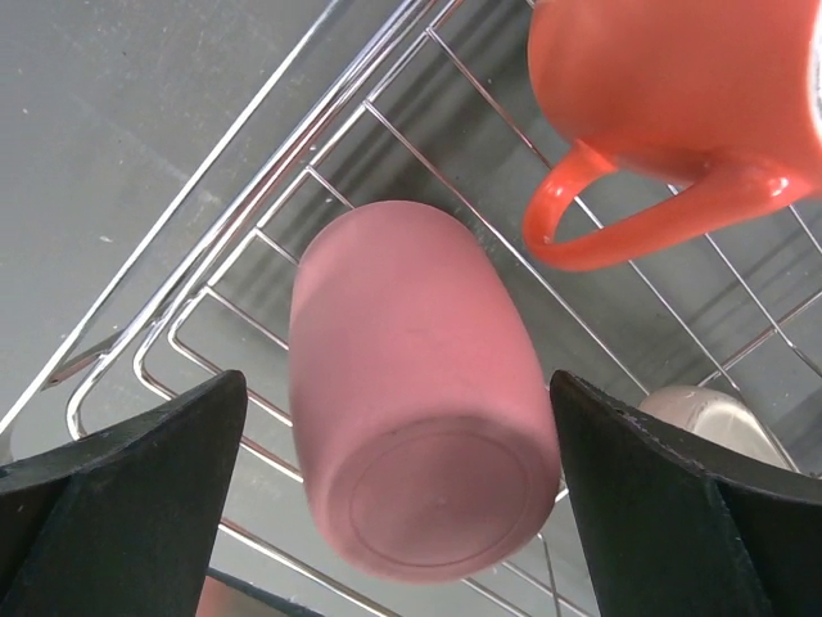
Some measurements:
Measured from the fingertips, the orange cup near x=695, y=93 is 4 inches away.
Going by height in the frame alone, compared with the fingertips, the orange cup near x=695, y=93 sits higher.
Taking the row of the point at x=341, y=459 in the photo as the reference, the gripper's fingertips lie above it.
